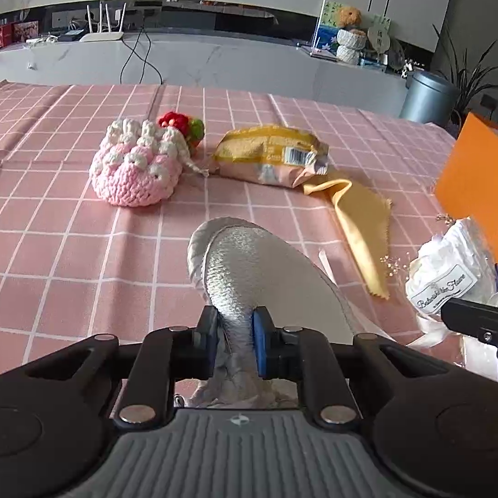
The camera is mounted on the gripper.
I'd like to know which is nearer the camera: the pink checked tablecloth at pixel [8, 248] or the red-and-green knitted toy at pixel [182, 125]. Answer in a sentence. It looks like the pink checked tablecloth is nearer.
What's the distance from my viewpoint to the pink crocheted pouch at pixel [134, 170]? Measure in cm. Tell me briefly. 26.4 cm from the camera.
how long is the thing, the snack packet at pixel [269, 154]
Measure in cm. Answer in a sentence. I'd guess 11.2 cm.
